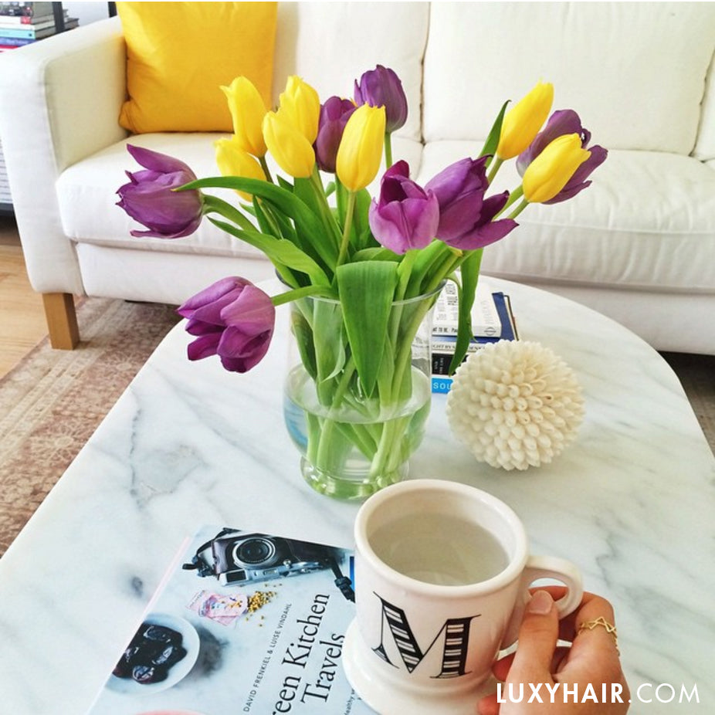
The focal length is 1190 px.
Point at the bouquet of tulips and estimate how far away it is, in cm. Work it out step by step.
Location: (350, 232)
Edges: (180, 309), (604, 150)
Size in pixels = √((604 − 180)² + (309 − 150)²) = 453 px
Physical size ≈ 39.3 cm
Depth = focal length × physical size ÷ size in pixels = 1190 × 39.3 ÷ 453 = 103.2 cm
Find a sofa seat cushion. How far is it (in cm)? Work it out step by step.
Location: (116, 225)
Edges: (60, 204), (418, 164)
Size in pixels = √((418 − 60)² + (204 − 164)²) = 360 px
Physical size ≈ 67.7 cm
Depth = focal length × physical size ÷ size in pixels = 1190 × 67.7 ÷ 360 = 223.8 cm
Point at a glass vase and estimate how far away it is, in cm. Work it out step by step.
Location: (342, 404)
Edges: (343, 499), (368, 295)
Size in pixels = √((368 − 343)² + (499 − 295)²) = 206 px
Physical size ≈ 19.7 cm
Depth = focal length × physical size ÷ size in pixels = 1190 × 19.7 ÷ 206 = 113.8 cm
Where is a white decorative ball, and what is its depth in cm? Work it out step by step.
Location: (514, 404)
Edges: (449, 391), (582, 416)
Size in pixels = √((582 − 449)² + (416 − 391)²) = 135 px
Physical size ≈ 13.9 cm
Depth = focal length × physical size ÷ size in pixels = 1190 × 13.9 ÷ 135 = 122.5 cm
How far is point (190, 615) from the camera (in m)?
1.066
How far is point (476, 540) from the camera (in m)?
0.984
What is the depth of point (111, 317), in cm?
260.4
